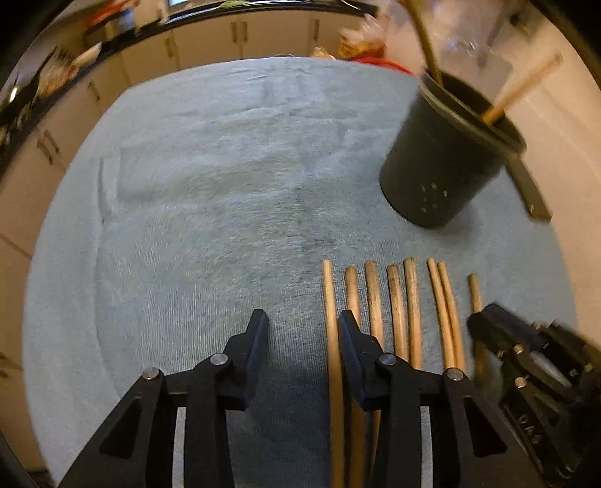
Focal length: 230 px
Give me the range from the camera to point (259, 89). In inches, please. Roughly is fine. Somewhere near 9 inches.
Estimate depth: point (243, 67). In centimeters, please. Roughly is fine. Point (243, 67) sits about 25 centimeters away.
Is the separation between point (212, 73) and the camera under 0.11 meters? No
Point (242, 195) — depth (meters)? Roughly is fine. Looks like 0.16 meters.
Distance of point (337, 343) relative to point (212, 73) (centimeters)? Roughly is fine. Close to 38 centimeters.
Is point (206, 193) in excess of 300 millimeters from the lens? No
